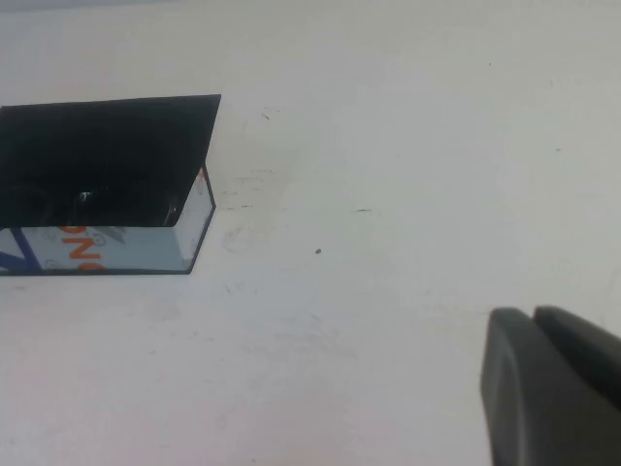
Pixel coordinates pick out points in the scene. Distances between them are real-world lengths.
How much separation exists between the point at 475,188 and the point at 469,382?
0.532 feet

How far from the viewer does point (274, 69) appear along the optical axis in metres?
0.59

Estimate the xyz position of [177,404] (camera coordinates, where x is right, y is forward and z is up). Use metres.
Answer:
(-0.066, 0.299, -0.080)

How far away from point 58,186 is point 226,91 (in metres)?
0.23

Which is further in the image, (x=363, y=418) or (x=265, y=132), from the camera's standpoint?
(x=265, y=132)

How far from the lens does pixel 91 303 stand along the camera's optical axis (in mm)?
362

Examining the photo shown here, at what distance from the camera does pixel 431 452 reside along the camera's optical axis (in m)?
0.26

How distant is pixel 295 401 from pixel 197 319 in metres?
0.08

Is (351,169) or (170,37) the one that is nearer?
(351,169)

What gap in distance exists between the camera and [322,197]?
0.42 m

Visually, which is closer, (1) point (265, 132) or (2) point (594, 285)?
(2) point (594, 285)

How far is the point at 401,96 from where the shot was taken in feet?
1.70

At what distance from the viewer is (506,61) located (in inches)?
21.43

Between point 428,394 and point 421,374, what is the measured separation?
0.01 m

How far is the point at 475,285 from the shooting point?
13.30 inches

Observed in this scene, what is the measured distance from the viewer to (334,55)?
1.951ft

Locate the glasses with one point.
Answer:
(88, 204)

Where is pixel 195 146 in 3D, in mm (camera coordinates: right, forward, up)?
(-76, 396, 67)

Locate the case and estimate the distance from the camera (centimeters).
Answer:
[127, 249], 36.5 centimeters
